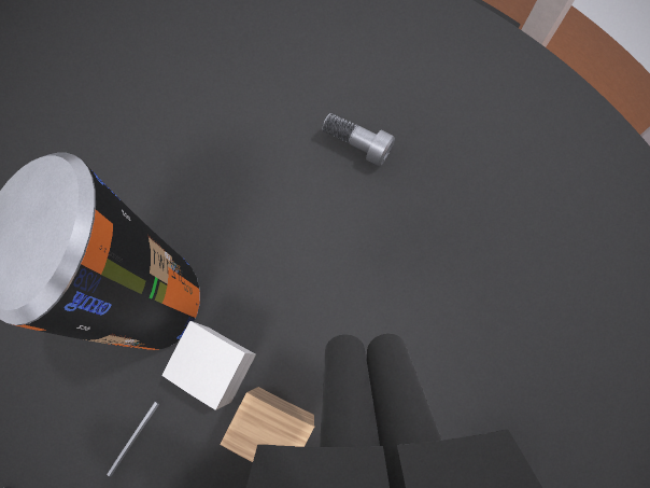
[request] How far away from the viewer does the block seen at (x=266, y=423) sit?
[reply] 13.8 cm
[request] Along the viewing direction, how far away is point (x=318, y=12)?
[reply] 30.9 cm
[request] Range to point (x=464, y=238)?
[reply] 21.6 cm
[request] Identify the one closer to the camera: the cube seen at (x=208, y=365) or point (x=404, y=30).
[reply] the cube seen at (x=208, y=365)
[request] The can seen at (x=83, y=261) and the cube seen at (x=208, y=365): distance?
[reply] 9.0 cm
[request] how far away is the can seen at (x=83, y=261) from the camera in this shot
[reply] 8.1 cm
[request] Point (x=339, y=18) and point (x=574, y=286): which of them is farther from the lens?
[reply] point (x=339, y=18)
[request] From where this photo was taken, how far away is the bolt seen at (x=361, y=138)?
[reply] 21.9 cm
